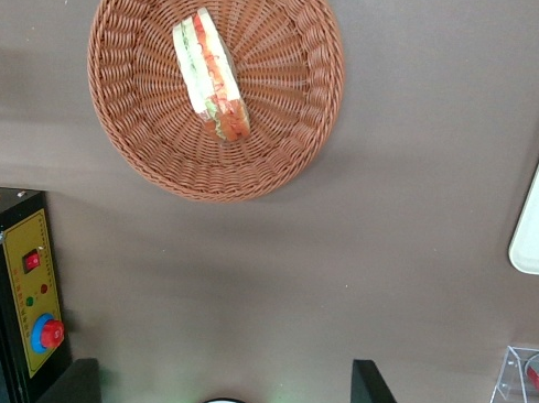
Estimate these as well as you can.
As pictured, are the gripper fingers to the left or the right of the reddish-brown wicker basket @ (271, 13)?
left
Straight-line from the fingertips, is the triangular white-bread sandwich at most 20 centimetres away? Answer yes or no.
no
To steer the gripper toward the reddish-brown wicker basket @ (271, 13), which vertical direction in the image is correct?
up
